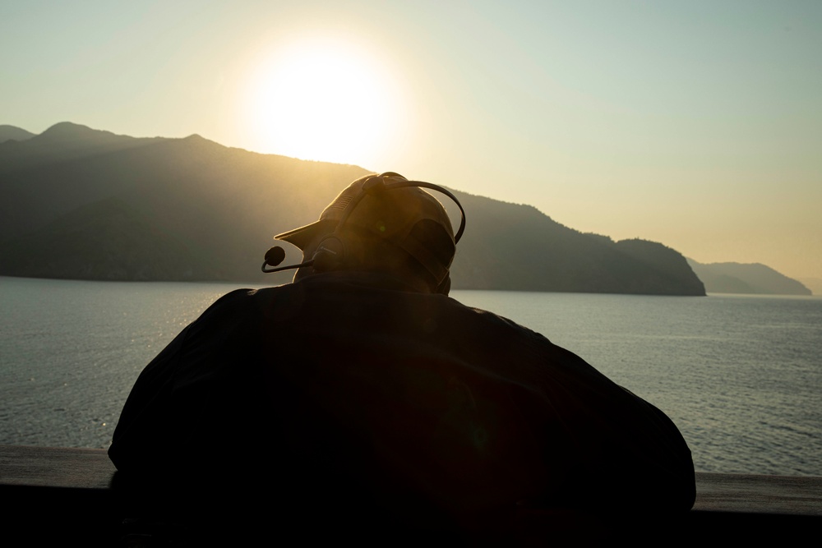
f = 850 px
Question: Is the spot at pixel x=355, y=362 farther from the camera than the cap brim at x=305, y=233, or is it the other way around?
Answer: cap brim at x=305, y=233

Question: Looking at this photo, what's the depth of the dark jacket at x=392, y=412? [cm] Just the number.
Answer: 82.4

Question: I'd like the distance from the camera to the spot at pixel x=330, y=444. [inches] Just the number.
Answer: 32.2

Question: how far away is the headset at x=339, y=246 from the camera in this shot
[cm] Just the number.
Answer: 97.6

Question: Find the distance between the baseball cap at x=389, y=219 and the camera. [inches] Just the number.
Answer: 39.5

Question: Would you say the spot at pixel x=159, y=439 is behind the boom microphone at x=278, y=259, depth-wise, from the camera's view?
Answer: No.

